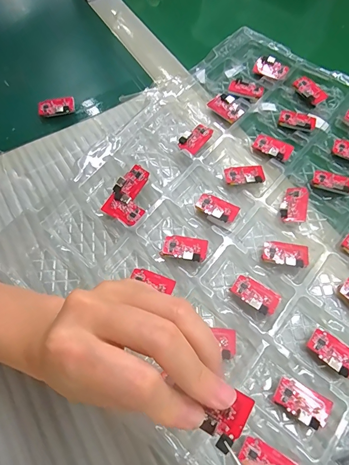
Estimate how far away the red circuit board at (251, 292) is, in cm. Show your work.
Edge pixels: (234, 281), (276, 307)
Actual span ≈ 3.9 cm
Span in the image = √((276 − 234)² + (307 − 281)²) = 49 px
Focal length ≈ 340 px
Distance = focal length × actual span / span in the image = 340 × 3.9 / 49 = 27.1 cm
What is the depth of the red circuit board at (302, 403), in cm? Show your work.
Edge pixels: (276, 388), (327, 418)
Actual span ≈ 4.1 cm
Span in the image = √((327 − 276)² + (418 − 388)²) = 59 px
Distance = focal length × actual span / span in the image = 340 × 4.1 / 59 = 23.6 cm
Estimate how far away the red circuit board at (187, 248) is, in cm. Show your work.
Edge pixels: (162, 245), (207, 251)
Actual span ≈ 3.7 cm
Span in the image = √((207 − 162)² + (251 − 245)²) = 45 px
Distance = focal length × actual span / span in the image = 340 × 3.7 / 45 = 28.0 cm
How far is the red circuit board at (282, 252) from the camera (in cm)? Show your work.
Edge pixels: (262, 250), (308, 258)
Actual span ≈ 3.9 cm
Span in the image = √((308 − 262)² + (258 − 250)²) = 47 px
Distance = focal length × actual span / span in the image = 340 × 3.9 / 47 = 28.2 cm
